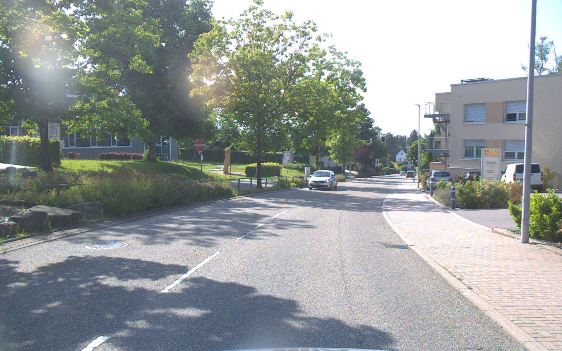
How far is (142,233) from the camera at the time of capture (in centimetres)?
1094

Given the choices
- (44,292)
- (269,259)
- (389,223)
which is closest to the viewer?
(44,292)

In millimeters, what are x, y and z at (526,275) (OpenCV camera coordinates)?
(3571, 1456, 7008)

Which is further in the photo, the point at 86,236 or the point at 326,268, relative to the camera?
the point at 86,236

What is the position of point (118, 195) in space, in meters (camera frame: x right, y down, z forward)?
(-4.76, 0.63, 13.51)

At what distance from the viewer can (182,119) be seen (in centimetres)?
4230

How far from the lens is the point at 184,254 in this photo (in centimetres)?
852

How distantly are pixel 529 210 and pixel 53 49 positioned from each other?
11.7 m

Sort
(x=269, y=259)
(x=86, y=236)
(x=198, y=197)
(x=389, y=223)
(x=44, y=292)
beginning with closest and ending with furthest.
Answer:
1. (x=44, y=292)
2. (x=269, y=259)
3. (x=86, y=236)
4. (x=389, y=223)
5. (x=198, y=197)

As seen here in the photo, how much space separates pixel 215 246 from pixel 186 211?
277 inches

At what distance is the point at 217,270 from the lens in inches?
285

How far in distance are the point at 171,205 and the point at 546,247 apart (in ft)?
41.2

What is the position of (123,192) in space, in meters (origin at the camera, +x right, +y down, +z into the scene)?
(-4.77, 0.56, 13.93)

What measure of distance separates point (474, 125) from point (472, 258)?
34301 millimetres

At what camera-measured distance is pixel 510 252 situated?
888 cm

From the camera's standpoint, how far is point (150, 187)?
15533 mm

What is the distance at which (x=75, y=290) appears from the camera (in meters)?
5.96

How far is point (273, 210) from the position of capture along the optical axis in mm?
17672

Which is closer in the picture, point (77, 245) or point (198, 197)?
point (77, 245)

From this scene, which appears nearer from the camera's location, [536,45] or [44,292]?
[44,292]

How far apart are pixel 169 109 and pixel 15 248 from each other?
31416 mm

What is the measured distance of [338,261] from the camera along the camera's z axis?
8.14 metres

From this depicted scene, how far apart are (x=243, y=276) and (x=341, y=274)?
147cm
